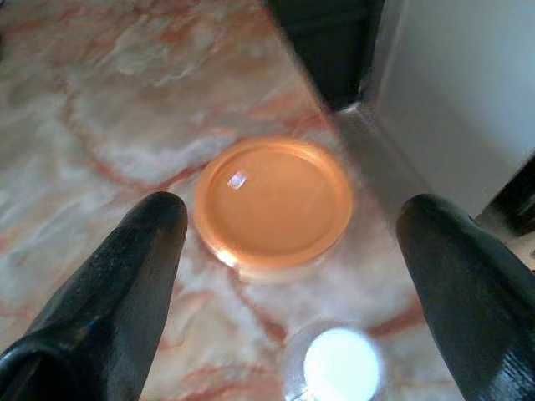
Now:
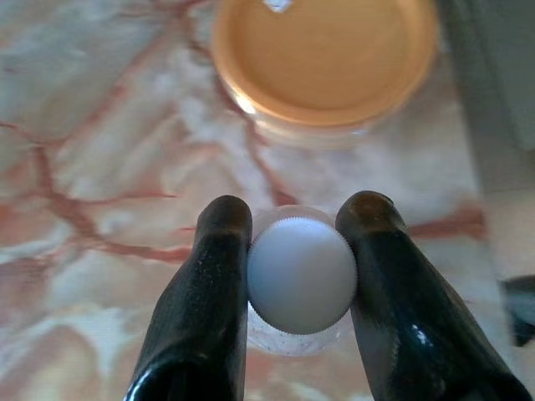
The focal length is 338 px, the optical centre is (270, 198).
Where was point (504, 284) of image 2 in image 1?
hidden
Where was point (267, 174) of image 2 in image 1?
[254, 308]
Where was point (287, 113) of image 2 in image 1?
[262, 260]
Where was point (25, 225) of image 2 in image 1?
out of view
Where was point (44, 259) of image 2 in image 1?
out of view
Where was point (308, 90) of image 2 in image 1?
[273, 239]
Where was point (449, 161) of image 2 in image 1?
[390, 266]
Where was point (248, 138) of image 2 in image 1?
[232, 281]
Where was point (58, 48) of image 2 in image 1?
[62, 237]
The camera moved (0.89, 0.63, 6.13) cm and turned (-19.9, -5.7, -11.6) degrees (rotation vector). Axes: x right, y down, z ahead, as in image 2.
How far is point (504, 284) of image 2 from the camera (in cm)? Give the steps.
Match in image 1: hidden, so can't triangulate
Depth by eye ≈ 20.7 cm
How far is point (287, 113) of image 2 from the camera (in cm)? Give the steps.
Match in image 1: (262, 260)
Lens distortion: small
Corrected for the turn = (262, 260) rotated by (19.9, 5.7, 11.6) degrees = (295, 143)
Parallax in y = 143 - 113 = 30 px
Pixels from centre = 143 - 198 = -55 px
Depth = (focal length × move down - pixels from centre × move ahead) / parallax = (338 × 0.63 - (-55) × 6.13) / 30 = (212.94 - (-337.15)) / 30 = 550.09 / 30 = 18.3 cm
